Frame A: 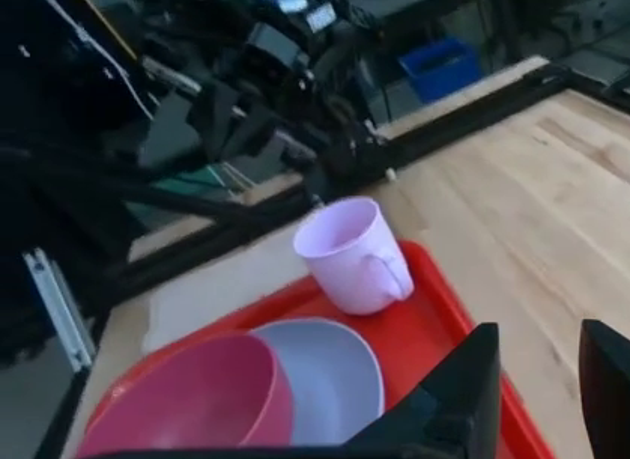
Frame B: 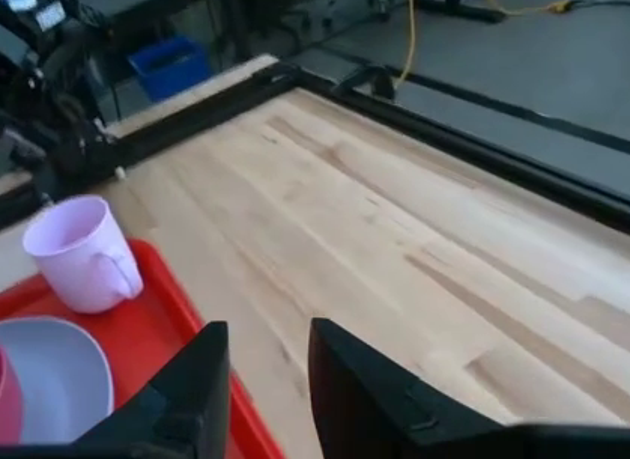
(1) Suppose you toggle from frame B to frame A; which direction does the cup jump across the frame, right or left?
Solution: right
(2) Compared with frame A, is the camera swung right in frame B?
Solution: yes
